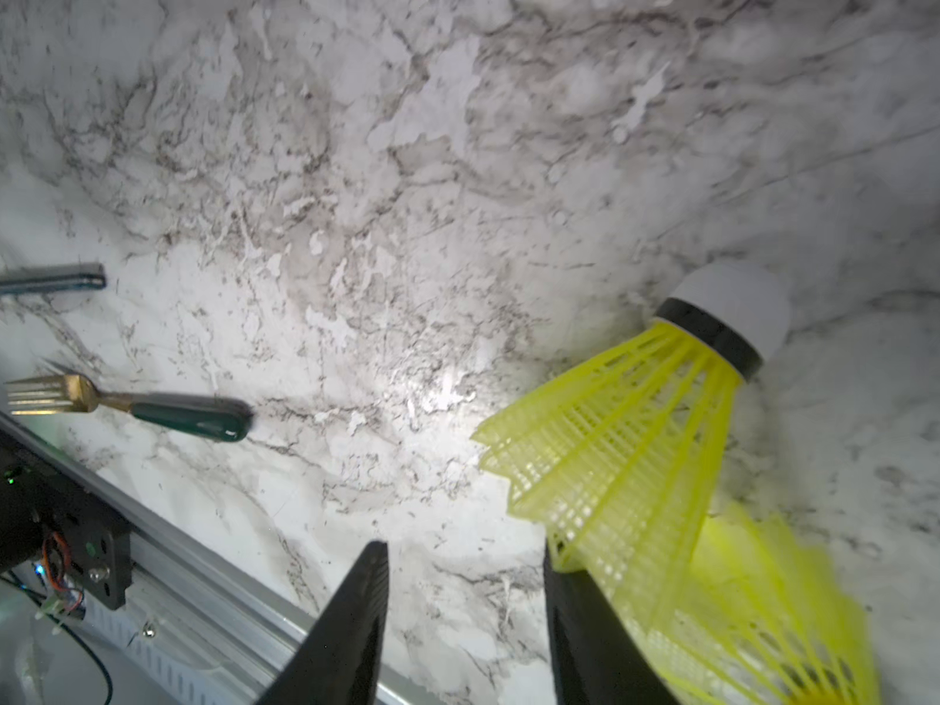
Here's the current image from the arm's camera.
Input: Answer right or left: which side of the gripper is the fork near (68,392) on in the image?
Output: left
Input: To come in line with the stationary gripper, must the shuttlecock near (765,635) move to the left?
Output: yes
Input: From the fork near (68,392), is the shuttlecock near (765,635) down or up in the frame?
Output: down
Input: Would getting the shuttlecock near (765,635) to the fork near (68,392) involve moving it closer to the camera or farther from the camera?
Output: farther
